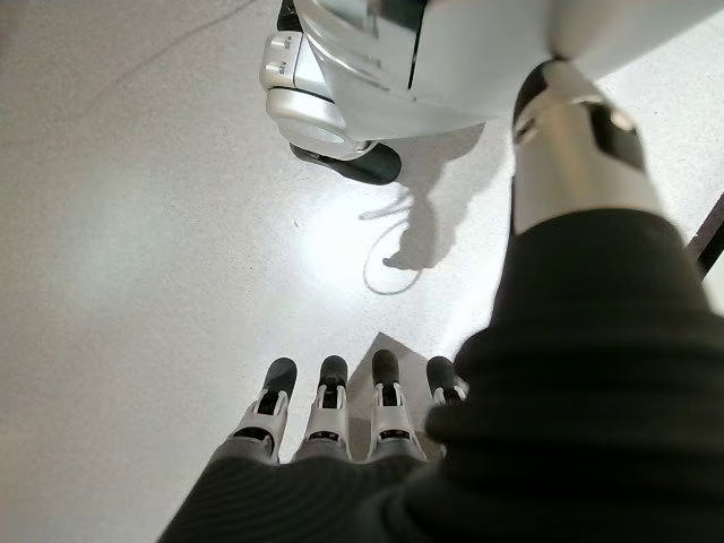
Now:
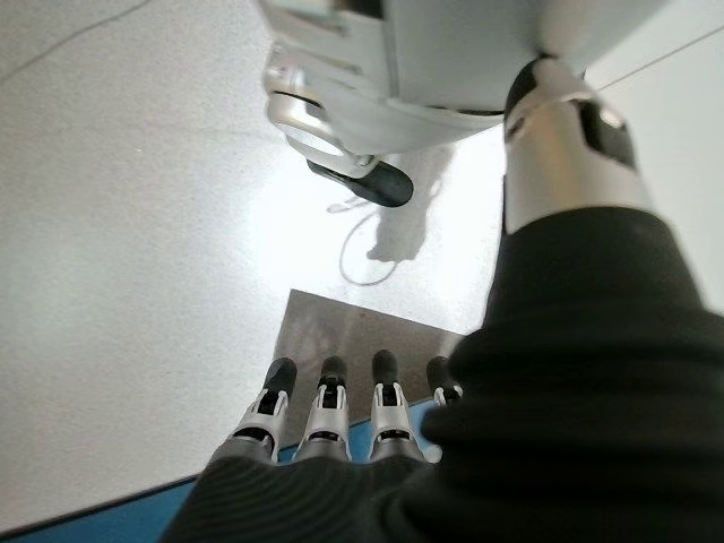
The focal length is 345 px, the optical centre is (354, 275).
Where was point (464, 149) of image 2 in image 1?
hidden
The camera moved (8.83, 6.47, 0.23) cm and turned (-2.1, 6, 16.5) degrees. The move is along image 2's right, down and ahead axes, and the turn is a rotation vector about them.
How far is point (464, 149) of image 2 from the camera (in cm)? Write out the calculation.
In image 1: hidden, so can't triangulate
Estimated depth ≈ 47.2 cm
